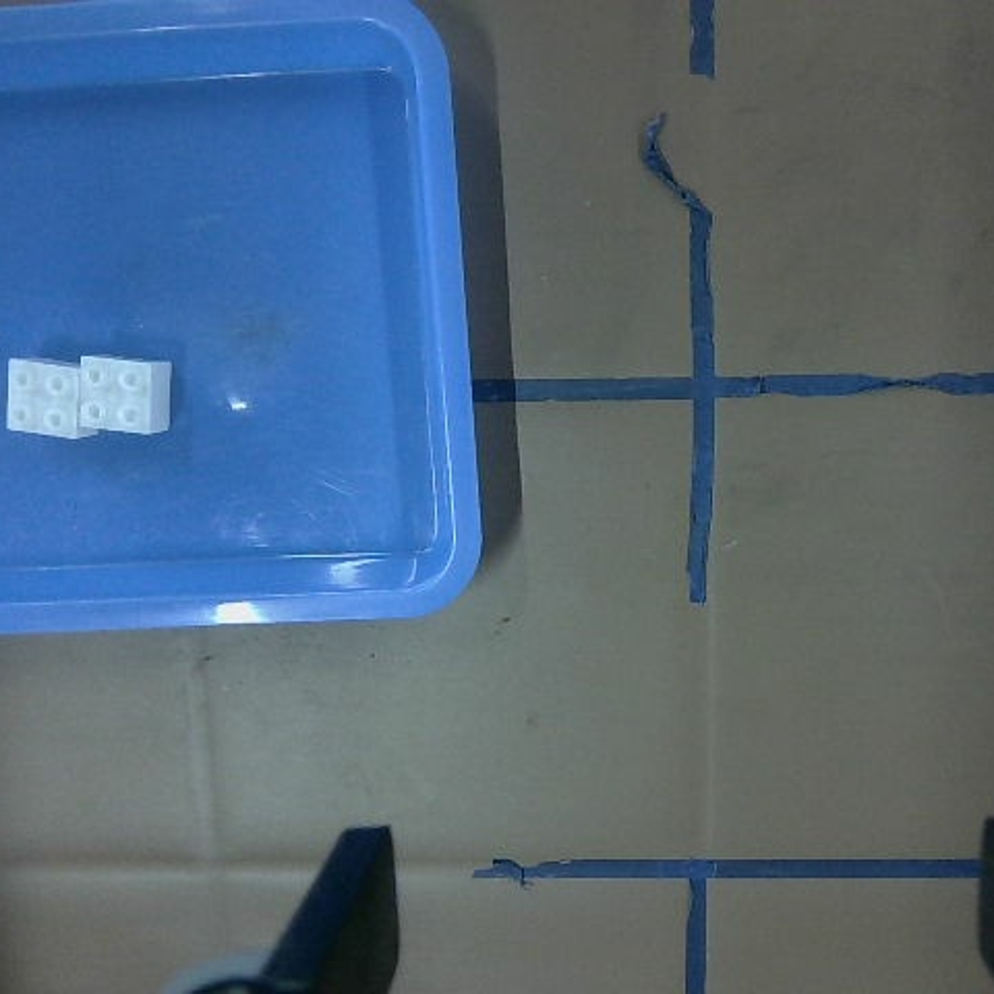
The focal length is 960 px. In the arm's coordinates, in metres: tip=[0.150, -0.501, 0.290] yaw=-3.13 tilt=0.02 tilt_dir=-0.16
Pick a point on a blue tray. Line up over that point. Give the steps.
Blue tray: pixel (199, 185)
Going straight down, the gripper lands at: (653, 552)
Error right in the image ≈ -0.198 m
Error up in the image ≈ 0.172 m
Image right, in the arm's axes = (cos(yaw), sin(yaw)) = (cos(-3.13), sin(-3.13)) = (-1.000, -0.012)
Image up, in the arm's axes = (-sin(yaw), cos(yaw)) = (0.012, -1.000)
Move = error right × image right + error up × image up = -0.198 × (-1.000, -0.012) + 0.172 × (0.012, -1.000) = (0.200, -0.170) m
Target = tip + move = (0.150, -0.501) + (0.200, -0.170) = (0.350, -0.671) m
Length of the move = √(0.200² + (-0.170)²) = 0.262 m
Already lined up (within 0.02 m)? 0.262 ≥ 0.02, so no
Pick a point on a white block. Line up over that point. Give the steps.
White block: pixel (125, 392)
Going straight down, the gripper lands at: (653, 552)
Error right in the image ≈ -0.232 m
Error up in the image ≈ 0.082 m
Image right, in the arm's axes = (cos(yaw), sin(yaw)) = (cos(-3.13), sin(-3.13)) = (-1.000, -0.012)
Image up, in the arm's axes = (-sin(yaw), cos(yaw)) = (0.012, -1.000)
Move = error right × image right + error up × image up = -0.232 × (-1.000, -0.012) + 0.082 × (0.012, -1.000) = (0.233, -0.079) m
Target = tip + move = (0.150, -0.501) + (0.233, -0.079) = (0.383, -0.580) m
Length of the move = √(0.233² + (-0.079)²) = 0.246 m
Already lined up (within 0.02 m)? 0.246 ≥ 0.02, so no
